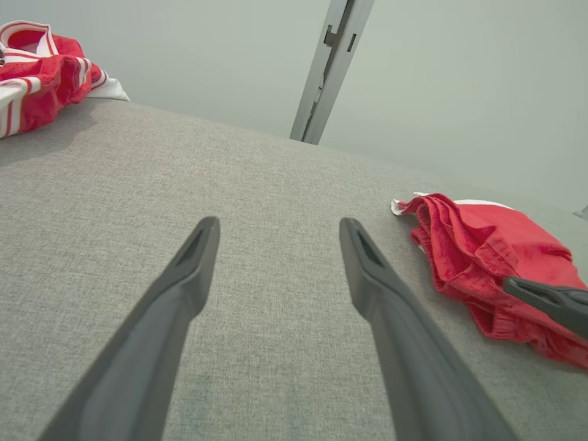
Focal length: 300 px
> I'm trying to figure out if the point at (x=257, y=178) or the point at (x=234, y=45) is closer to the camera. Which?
point at (x=257, y=178)
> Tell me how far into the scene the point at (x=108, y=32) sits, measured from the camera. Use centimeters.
53.8
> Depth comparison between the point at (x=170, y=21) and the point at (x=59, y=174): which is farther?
point at (x=170, y=21)
